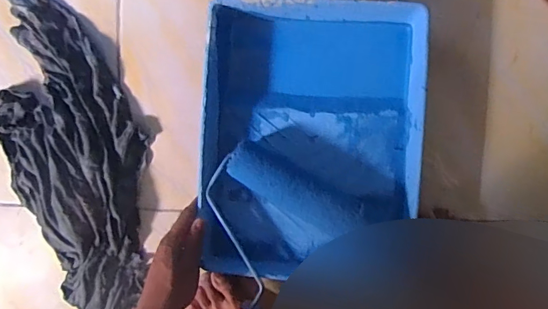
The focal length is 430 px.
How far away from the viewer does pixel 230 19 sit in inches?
21.69

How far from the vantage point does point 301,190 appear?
0.57m

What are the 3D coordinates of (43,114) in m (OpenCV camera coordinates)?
(-0.315, -0.055, 0.611)

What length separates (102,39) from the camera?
623mm

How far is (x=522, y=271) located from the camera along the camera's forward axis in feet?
1.77

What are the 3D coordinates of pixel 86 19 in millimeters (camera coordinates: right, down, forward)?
(-265, -192, 624)

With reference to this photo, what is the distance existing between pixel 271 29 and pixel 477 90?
0.29 meters

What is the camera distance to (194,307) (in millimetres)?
602

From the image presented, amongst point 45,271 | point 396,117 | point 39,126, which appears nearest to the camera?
point 396,117

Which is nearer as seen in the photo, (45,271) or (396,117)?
(396,117)

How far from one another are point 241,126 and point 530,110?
0.38m

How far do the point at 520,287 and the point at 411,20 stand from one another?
0.37 metres

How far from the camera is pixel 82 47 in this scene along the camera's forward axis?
0.62 metres

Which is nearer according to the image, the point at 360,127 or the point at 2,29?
the point at 360,127

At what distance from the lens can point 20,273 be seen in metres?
0.70

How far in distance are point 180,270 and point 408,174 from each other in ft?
0.99

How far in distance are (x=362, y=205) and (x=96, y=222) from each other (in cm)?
36.1

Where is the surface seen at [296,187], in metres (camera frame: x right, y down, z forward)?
(0.030, 0.044, 0.569)

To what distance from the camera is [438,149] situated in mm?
575

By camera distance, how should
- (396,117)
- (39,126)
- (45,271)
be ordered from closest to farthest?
(396,117), (39,126), (45,271)

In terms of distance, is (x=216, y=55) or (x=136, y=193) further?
(x=136, y=193)

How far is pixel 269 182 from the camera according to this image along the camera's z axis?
56.5cm

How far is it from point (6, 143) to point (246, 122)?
345 millimetres
